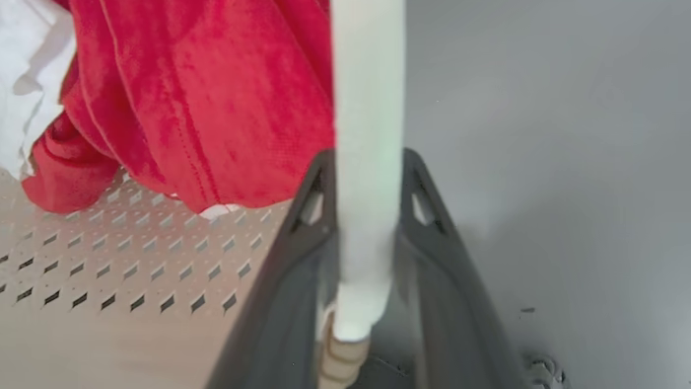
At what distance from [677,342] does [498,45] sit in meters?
0.284

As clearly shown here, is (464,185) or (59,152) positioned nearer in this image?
(59,152)

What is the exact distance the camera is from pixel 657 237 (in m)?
0.353

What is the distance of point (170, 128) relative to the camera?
0.200 meters

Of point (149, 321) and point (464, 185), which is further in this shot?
point (464, 185)

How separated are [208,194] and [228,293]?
0.140 feet

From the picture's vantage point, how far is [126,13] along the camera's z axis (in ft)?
0.591

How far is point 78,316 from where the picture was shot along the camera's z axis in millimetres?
207

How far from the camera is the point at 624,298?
0.384 meters

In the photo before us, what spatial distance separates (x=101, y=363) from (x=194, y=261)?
0.172 ft

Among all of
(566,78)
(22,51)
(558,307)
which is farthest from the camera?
(558,307)

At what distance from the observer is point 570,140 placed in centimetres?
33.4

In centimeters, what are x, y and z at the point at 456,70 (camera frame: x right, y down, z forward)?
(7.7, -8.7, 33.0)

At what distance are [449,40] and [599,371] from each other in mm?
314

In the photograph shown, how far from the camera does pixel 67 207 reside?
0.793 ft

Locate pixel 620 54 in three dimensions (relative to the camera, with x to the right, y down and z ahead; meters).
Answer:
(0.178, -0.090, 0.299)

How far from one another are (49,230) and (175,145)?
88 mm

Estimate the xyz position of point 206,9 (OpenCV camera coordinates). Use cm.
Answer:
(-5.6, -7.4, 18.7)

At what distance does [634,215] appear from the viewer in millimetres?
349

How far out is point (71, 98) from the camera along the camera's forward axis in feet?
0.666

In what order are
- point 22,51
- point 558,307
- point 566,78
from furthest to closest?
1. point 558,307
2. point 566,78
3. point 22,51

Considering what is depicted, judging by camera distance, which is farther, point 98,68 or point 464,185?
point 464,185

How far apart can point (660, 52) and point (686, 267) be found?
16.7 centimetres
